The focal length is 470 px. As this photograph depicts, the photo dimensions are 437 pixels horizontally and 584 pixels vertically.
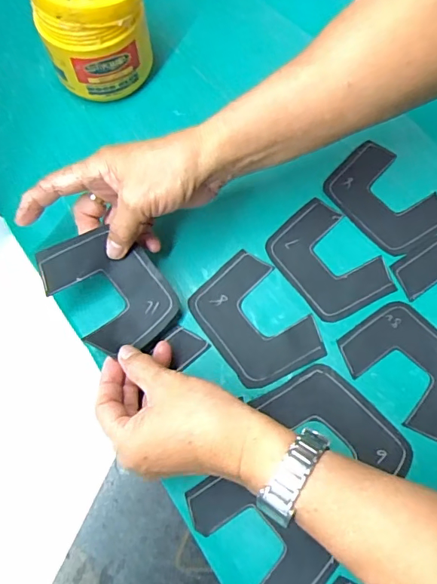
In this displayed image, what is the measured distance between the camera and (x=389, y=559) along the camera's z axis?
22.8cm

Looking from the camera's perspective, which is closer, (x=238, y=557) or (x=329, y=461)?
(x=329, y=461)

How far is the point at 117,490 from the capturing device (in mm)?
340

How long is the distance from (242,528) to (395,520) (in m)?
0.13

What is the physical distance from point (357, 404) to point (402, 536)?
0.13 meters

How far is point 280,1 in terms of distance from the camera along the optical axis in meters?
0.49

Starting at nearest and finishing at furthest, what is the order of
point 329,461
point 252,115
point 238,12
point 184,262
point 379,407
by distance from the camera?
point 329,461, point 252,115, point 379,407, point 184,262, point 238,12

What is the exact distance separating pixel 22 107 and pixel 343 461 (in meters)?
0.43

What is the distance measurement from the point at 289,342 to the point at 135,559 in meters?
0.19

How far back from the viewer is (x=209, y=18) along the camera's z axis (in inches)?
19.27

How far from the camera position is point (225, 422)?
0.28m

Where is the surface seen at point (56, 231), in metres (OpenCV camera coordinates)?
(-0.143, -0.053, 0.410)

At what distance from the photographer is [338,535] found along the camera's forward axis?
0.24 metres

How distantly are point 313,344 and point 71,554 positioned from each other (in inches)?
9.13

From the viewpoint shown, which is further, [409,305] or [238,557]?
[409,305]

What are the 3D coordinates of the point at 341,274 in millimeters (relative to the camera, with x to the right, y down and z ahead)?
(105, -15, 396)

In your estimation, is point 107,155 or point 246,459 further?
point 107,155

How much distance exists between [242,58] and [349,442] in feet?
1.24

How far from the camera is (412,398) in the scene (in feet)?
1.18

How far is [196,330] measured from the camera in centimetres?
37.8

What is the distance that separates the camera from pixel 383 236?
0.41 m

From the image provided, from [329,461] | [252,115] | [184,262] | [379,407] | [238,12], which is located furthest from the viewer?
[238,12]

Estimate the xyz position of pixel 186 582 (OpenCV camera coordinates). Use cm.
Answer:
(-2.2, 20.0, 32.2)
